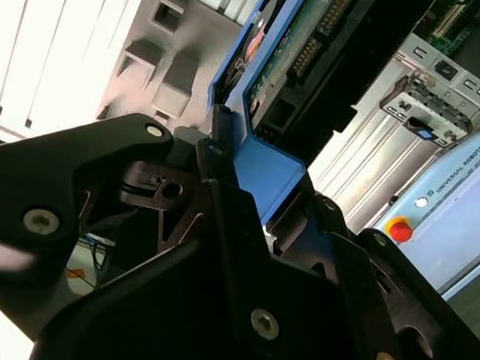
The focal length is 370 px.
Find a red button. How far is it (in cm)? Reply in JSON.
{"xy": [400, 231], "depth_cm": 51.4}
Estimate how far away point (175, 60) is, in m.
0.428
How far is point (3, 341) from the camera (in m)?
0.066
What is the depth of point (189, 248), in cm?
8.3
